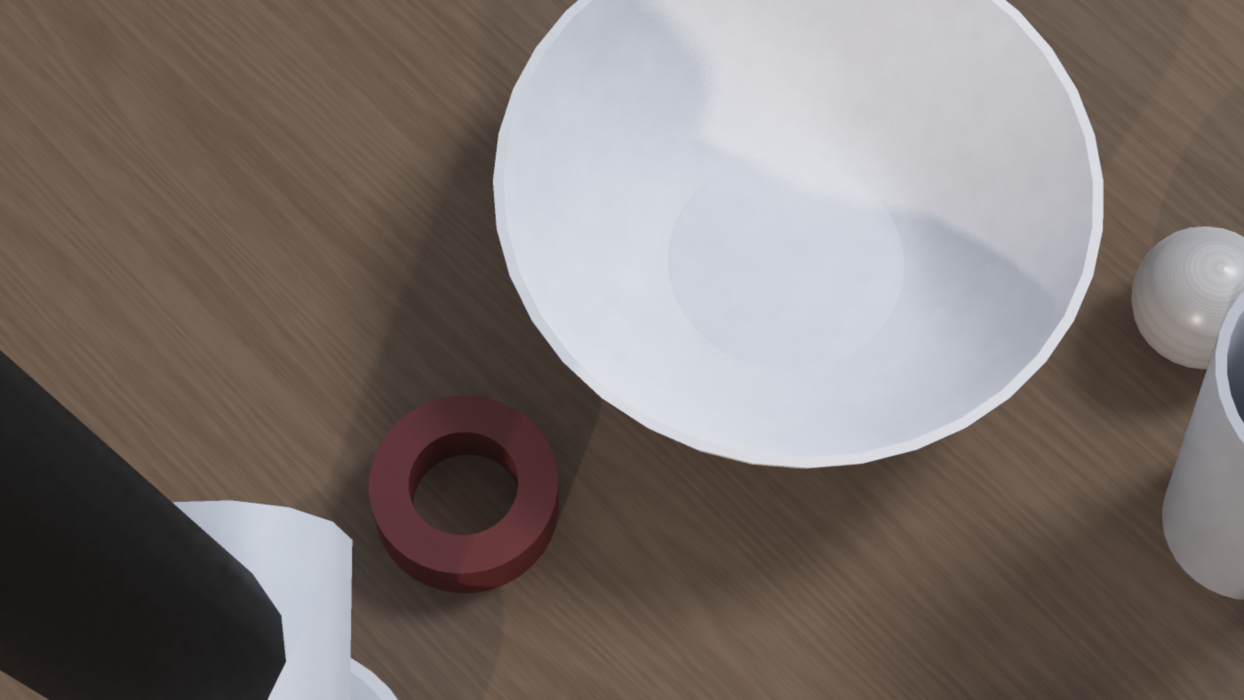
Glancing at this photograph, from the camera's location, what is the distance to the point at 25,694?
703 millimetres

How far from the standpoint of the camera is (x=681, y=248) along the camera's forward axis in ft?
2.477

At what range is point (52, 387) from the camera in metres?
0.740

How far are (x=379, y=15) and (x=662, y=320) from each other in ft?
0.471

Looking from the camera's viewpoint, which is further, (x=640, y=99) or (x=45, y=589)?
(x=640, y=99)

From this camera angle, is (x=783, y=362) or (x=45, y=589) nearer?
(x=45, y=589)

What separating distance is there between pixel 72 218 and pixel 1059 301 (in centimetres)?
30.6

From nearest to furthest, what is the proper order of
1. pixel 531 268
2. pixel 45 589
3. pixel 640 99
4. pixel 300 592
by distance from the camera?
pixel 45 589 < pixel 300 592 < pixel 531 268 < pixel 640 99

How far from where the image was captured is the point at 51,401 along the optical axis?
44.0 cm

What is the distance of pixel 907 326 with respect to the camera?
2.439 feet

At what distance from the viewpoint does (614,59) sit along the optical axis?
74.5 centimetres

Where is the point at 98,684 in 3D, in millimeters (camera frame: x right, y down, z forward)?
(-103, 66, 480)

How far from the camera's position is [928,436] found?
0.673m

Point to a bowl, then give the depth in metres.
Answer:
[799,216], 0.759 metres

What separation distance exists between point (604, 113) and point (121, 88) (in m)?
0.159

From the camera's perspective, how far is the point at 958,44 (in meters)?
0.744

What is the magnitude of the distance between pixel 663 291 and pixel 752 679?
0.124 m

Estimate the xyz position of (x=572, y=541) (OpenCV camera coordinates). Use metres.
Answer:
(-0.015, 0.057, 0.722)
